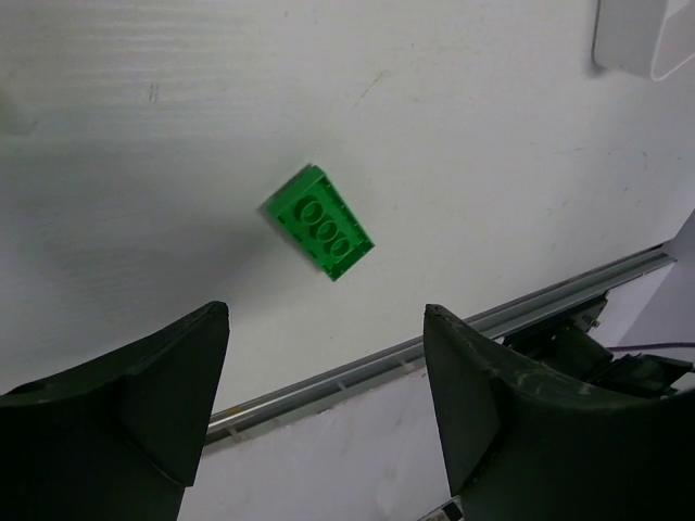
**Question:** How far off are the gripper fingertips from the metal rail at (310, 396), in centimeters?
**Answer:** 19.6 cm

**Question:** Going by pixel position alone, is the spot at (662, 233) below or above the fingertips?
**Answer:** above

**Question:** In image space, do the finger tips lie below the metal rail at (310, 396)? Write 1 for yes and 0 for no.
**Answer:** 0

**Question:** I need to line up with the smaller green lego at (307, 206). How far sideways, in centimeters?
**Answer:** left by 1.0 cm

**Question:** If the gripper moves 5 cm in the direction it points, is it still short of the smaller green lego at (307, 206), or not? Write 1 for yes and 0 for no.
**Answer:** 1

